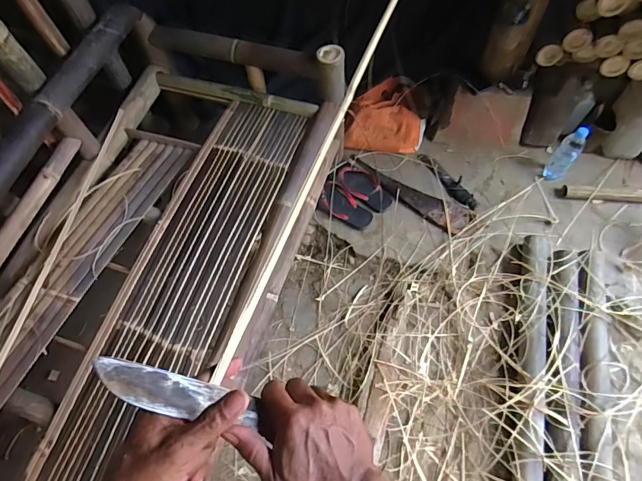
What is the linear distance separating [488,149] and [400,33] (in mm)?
488

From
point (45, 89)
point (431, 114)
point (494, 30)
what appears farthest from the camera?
point (431, 114)

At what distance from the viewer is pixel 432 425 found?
1.171 meters

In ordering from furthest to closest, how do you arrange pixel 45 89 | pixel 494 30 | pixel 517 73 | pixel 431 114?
pixel 431 114, pixel 517 73, pixel 494 30, pixel 45 89

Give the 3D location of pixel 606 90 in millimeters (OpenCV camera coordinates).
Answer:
(921, -482, 1391)

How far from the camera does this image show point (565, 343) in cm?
114.2

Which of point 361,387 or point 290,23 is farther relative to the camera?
point 290,23

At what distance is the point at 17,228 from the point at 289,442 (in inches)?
40.76

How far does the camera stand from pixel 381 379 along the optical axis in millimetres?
1185

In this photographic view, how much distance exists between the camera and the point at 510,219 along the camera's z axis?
53.80 inches

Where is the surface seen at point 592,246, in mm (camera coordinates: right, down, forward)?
(802, 17, 1273)

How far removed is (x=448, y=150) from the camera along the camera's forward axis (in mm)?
1477

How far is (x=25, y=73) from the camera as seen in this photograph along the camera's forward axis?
1.024 meters

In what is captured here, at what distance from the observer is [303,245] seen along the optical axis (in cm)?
145.1

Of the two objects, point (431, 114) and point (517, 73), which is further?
point (431, 114)

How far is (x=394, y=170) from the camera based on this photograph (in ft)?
4.891

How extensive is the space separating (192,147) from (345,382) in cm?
81.9

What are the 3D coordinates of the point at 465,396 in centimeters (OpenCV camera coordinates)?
(40.2, 43.1, 119.6)

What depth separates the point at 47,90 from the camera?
3.429 feet

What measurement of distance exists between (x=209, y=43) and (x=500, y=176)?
102.2 cm

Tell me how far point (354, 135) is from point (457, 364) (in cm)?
80.9

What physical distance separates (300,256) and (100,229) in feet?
1.980

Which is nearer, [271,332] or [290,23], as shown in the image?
[271,332]
